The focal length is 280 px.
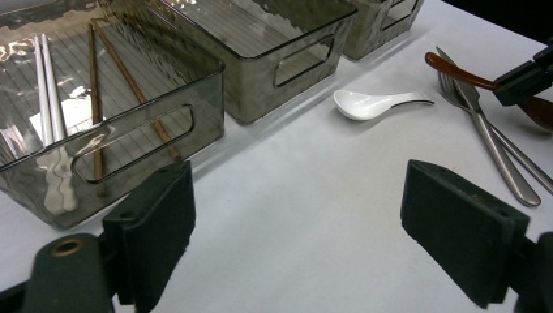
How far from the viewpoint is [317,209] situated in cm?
23.3

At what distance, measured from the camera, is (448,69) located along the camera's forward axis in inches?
12.22

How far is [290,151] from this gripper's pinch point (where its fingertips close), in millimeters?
152

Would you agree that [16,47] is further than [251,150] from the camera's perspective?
Yes

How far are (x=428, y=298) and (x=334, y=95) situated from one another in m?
0.190

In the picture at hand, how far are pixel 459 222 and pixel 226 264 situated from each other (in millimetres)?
162

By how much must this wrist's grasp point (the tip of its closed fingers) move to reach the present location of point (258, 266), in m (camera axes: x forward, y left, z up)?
(0.087, 0.022, -0.070)

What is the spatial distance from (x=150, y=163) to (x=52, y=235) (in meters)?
0.081

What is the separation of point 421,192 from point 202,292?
158mm

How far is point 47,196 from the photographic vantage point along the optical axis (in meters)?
0.169

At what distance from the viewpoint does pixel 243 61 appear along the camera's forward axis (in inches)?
8.52

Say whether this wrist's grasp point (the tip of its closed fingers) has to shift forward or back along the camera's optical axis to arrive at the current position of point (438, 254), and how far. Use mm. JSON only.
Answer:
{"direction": "back", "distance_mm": 32}

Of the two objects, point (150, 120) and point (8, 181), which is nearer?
point (8, 181)

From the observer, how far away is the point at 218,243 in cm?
20.7

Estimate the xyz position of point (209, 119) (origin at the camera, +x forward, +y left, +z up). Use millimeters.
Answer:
(232, 55, 31)

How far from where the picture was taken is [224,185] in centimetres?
23.6

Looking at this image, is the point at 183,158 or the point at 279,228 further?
the point at 183,158

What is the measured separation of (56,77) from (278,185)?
0.255 m

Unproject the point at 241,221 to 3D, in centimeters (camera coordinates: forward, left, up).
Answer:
(21.9, 2.7, -5.0)

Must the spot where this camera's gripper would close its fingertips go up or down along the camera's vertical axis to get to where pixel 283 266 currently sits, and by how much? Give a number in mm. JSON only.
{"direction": "down", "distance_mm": 71}

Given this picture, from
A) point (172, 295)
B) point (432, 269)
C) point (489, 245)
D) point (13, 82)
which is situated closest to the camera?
point (489, 245)

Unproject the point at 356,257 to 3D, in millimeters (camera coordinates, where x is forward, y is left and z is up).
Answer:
(212, -60, -75)

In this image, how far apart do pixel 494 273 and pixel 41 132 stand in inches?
12.50

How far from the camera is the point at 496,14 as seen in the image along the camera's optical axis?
58.4cm

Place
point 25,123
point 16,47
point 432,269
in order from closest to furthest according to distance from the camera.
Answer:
point 432,269 → point 25,123 → point 16,47

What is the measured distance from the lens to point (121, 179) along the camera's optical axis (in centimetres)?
20.4

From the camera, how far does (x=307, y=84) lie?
307 mm
